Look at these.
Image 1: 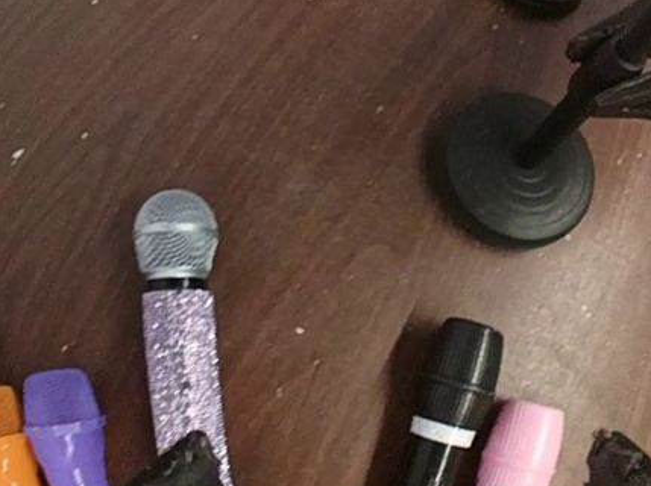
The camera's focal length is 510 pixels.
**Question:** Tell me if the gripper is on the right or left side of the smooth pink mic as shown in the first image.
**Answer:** left

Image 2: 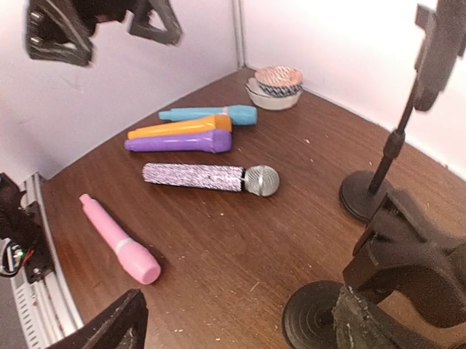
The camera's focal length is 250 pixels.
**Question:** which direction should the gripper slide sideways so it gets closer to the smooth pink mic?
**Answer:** left

